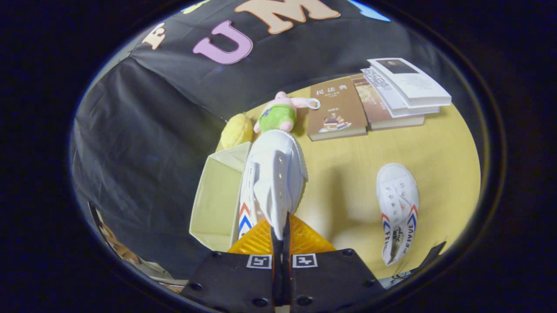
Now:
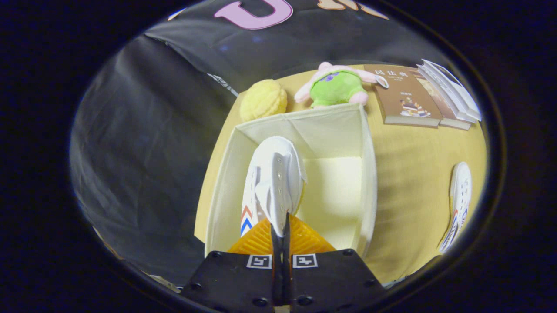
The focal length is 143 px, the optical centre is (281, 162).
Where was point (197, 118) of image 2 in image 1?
[196, 144]
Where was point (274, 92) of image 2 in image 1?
[239, 126]
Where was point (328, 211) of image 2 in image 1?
hidden
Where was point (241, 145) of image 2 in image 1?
[212, 166]
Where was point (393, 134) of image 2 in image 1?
[318, 148]
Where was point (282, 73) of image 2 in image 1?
[257, 102]
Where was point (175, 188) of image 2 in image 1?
[181, 198]
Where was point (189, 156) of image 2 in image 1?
[192, 174]
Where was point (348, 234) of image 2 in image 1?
hidden
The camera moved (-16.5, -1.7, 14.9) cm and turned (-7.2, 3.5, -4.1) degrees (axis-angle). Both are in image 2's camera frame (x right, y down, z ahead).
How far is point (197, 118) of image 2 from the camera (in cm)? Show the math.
Same point in image 1: (196, 144)
Lens distortion: too large to triangulate
Depth by eye: about 60.5 cm
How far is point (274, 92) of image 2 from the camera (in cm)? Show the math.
Same point in image 1: (239, 126)
Lens distortion: too large to triangulate
Depth by eye: about 36.2 cm
